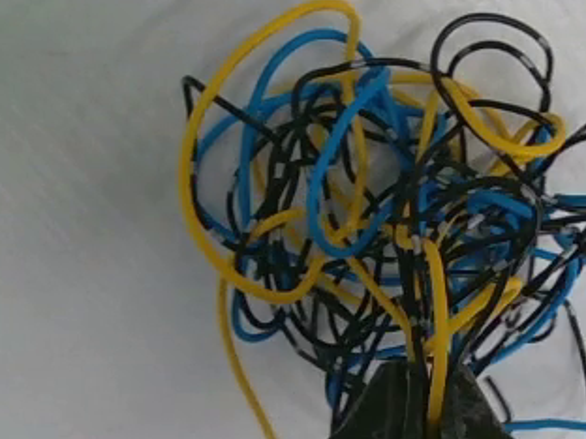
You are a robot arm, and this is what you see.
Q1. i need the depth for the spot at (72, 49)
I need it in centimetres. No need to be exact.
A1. 17

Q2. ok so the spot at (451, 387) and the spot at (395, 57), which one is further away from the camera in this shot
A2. spot at (395, 57)

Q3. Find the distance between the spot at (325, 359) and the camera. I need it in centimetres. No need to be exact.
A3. 18

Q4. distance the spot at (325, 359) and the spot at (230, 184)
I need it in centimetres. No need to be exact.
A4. 4

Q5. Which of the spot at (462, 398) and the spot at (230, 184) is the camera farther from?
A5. spot at (230, 184)

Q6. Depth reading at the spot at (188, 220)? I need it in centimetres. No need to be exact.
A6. 17

